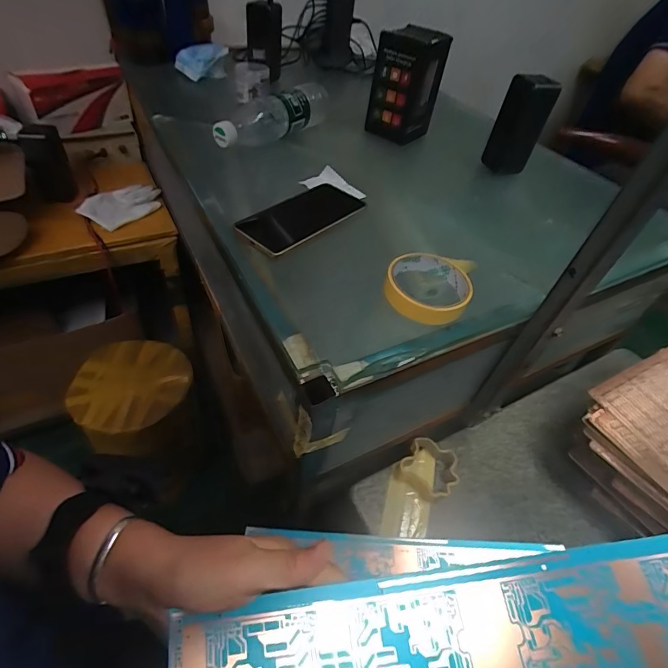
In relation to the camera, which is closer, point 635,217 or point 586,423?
point 635,217

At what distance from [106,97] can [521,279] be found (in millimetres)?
839

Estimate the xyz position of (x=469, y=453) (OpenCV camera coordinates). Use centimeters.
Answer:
(19.1, 16.8, 56.7)

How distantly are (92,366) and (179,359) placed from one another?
0.173 metres

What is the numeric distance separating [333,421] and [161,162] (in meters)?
0.792

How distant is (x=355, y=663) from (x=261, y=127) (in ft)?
2.015

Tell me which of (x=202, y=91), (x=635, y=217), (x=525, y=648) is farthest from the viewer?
(x=202, y=91)

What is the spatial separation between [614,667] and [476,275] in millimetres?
327

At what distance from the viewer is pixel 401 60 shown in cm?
59.3

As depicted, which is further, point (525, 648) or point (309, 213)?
point (309, 213)

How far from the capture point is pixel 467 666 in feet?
0.755

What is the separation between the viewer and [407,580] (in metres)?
0.249

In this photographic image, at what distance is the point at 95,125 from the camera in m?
0.789

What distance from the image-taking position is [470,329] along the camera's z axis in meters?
0.390

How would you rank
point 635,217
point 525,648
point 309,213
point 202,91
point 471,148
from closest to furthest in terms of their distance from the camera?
1. point 525,648
2. point 635,217
3. point 309,213
4. point 471,148
5. point 202,91

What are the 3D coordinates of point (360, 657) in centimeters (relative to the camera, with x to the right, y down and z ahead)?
(1.5, 18.7, 23.4)

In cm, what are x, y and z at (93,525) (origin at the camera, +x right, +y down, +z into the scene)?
(-16.6, 13.2, 27.1)

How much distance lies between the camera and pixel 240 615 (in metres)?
0.242

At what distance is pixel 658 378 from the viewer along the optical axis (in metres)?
0.555

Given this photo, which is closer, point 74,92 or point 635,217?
point 635,217

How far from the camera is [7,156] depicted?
2.209 ft

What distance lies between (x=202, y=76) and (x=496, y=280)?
2.423 feet

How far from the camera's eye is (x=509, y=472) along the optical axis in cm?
55.4
